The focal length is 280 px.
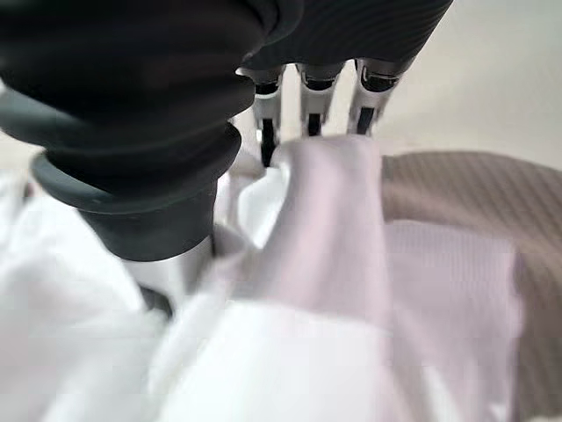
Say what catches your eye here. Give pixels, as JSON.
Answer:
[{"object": "white garment", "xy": [338, 229]}]

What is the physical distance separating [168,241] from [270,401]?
4.9 centimetres

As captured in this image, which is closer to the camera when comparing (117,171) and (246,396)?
(117,171)

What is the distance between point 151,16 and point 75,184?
0.030 m

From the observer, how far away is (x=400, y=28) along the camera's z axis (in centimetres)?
7.8

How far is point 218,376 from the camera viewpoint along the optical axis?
2.97 inches

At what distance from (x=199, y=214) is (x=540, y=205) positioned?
0.383 ft

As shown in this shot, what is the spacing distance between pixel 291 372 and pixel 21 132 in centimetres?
8.0

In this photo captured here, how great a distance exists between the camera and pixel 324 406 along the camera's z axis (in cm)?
7.5

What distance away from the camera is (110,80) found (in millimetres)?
41

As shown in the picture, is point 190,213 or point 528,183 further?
point 528,183

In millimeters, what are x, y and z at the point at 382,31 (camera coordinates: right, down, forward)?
(32, -54, 78)

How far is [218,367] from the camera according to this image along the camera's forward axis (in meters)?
0.077

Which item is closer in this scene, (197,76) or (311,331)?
(197,76)

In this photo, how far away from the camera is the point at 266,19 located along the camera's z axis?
2.21 inches

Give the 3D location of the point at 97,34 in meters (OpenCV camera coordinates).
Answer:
(-0.022, -0.024, 0.035)

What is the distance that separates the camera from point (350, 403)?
0.077 meters

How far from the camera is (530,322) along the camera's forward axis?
0.305 ft
